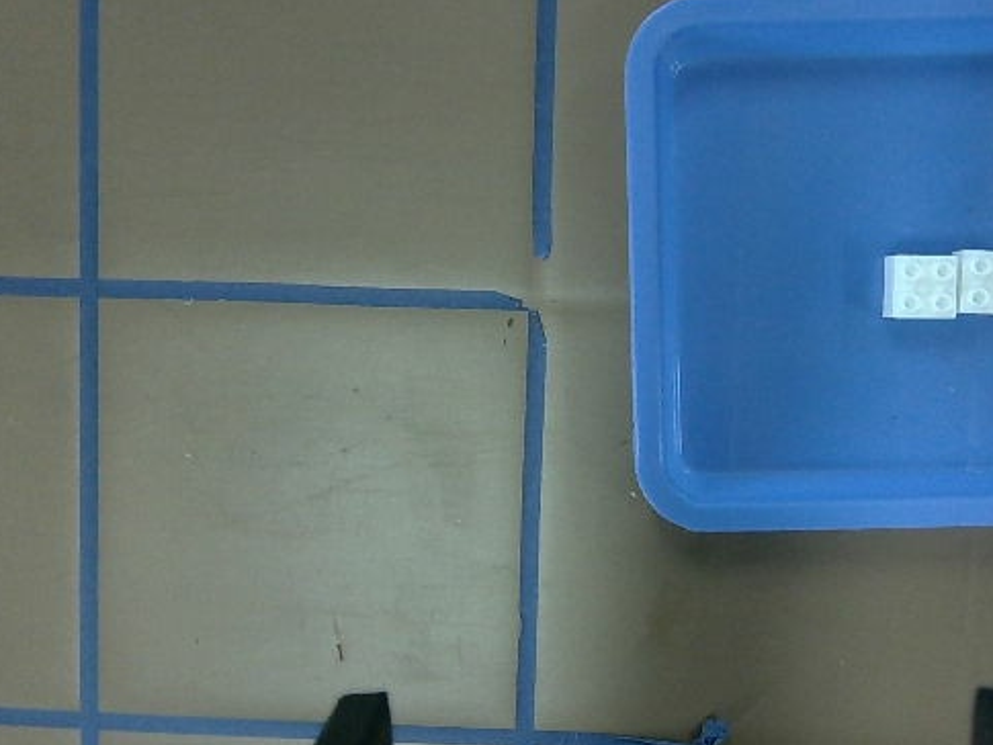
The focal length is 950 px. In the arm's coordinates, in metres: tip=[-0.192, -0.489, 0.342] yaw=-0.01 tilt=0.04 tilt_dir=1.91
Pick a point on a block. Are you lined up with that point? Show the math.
Block: pixel (920, 279)
Spot straight below the gripper: (648, 432)
Offset right in the picture ≈ 0.138 m
Offset up in the picture ≈ 0.074 m
Picture right, in the arm's axes = (cos(yaw), sin(yaw)) = (cos(-0.01), sin(-0.01)) = (1.000, -0.010)
Picture up, in the arm's axes = (-sin(yaw), cos(yaw)) = (0.010, 1.000)
Move = offset right × picture right + offset up × picture up = 0.138 × (1.000, -0.010) + 0.074 × (0.010, 1.000) = (0.139, 0.073) m
Target = tip + move = (-0.192, -0.489) + (0.139, 0.073) = (-0.053, -0.416) m
Distance to move = √(0.139² + 0.073²) = 0.157 m
Lined up (within 0.02 m)? 0.157 ≥ 0.02, so no
